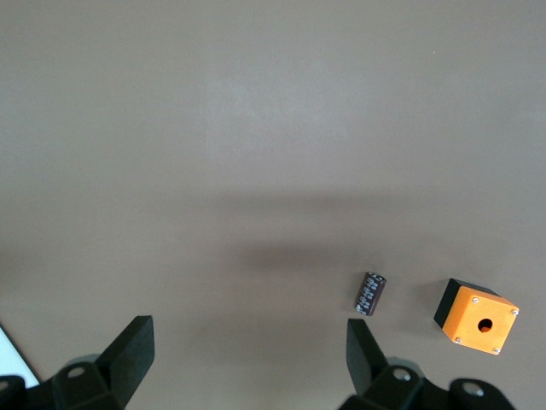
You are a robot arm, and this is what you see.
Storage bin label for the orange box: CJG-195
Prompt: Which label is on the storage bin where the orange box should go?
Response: The orange box should go in the bin labelled CJG-195.

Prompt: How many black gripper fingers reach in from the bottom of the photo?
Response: Two

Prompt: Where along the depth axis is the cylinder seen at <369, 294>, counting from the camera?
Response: About 504 mm from the camera.

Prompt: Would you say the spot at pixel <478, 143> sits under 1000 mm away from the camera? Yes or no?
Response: yes

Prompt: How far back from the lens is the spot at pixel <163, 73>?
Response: Roughly 482 mm from the viewpoint.

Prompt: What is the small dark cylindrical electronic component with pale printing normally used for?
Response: Storing electrical charge

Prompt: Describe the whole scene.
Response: A mostly bare grey surface holds a small dark cylinder with pale printing and, to its right, an orange and black box with a round dark hole in its face. Black gripper fingers reach in from the bottom edge, and part of a pale, dark-edged object shows in the lower left corner.

